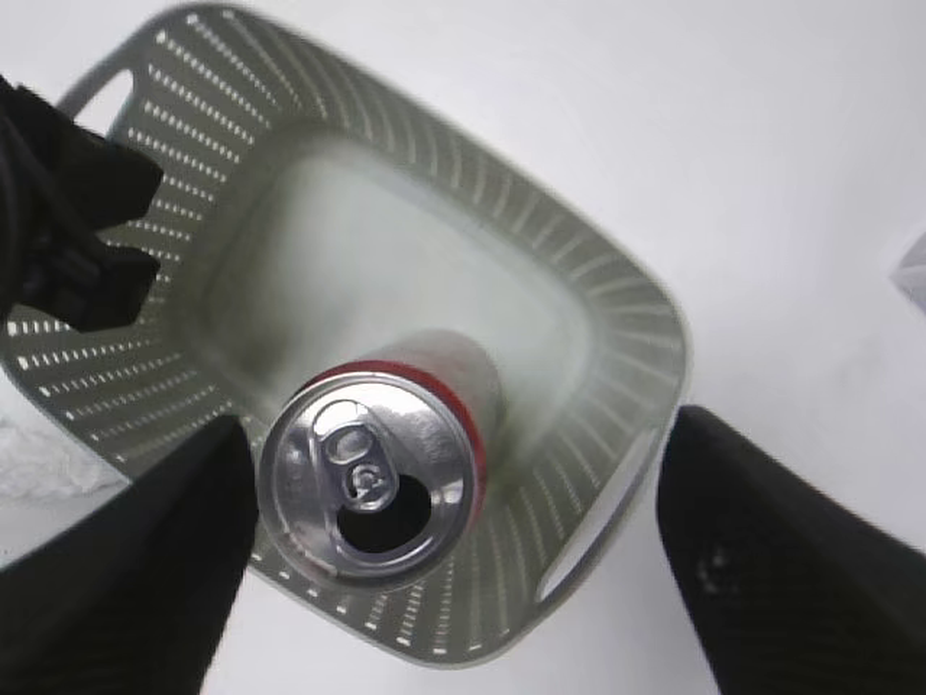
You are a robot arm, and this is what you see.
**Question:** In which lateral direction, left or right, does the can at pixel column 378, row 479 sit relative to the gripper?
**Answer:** Left

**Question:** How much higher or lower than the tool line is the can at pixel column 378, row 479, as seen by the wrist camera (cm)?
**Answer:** 3 centimeters down

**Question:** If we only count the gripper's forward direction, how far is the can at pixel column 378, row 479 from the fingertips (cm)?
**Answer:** About 4 centimeters

